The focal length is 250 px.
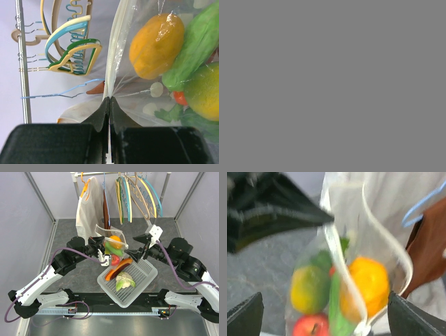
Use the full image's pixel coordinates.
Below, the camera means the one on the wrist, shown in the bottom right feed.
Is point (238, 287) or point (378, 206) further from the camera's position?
point (238, 287)

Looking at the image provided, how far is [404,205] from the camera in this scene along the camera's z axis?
1.959 ft

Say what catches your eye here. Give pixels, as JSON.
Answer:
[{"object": "bag", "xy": [336, 297]}, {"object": "zipper strip", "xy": [364, 206]}]

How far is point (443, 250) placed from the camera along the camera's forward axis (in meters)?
0.60

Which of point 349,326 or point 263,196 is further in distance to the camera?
point 349,326

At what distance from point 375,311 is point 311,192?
0.80 meters

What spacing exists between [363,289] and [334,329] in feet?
0.24

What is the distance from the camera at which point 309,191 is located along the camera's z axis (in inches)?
40.21

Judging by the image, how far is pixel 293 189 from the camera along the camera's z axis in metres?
0.29

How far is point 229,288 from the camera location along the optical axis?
0.65 metres

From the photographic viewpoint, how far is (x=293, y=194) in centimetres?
28.5

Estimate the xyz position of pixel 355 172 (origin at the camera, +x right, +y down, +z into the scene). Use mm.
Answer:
(34, -145, 461)

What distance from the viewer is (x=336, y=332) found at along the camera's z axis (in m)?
0.33

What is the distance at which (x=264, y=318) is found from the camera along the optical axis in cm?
60.5

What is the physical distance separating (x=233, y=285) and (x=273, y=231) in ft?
1.50

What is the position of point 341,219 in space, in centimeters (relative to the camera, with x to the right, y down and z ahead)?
(0.6, -4.7, 35.2)

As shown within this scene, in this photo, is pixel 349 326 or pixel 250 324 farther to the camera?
pixel 349 326

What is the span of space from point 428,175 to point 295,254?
1.354ft
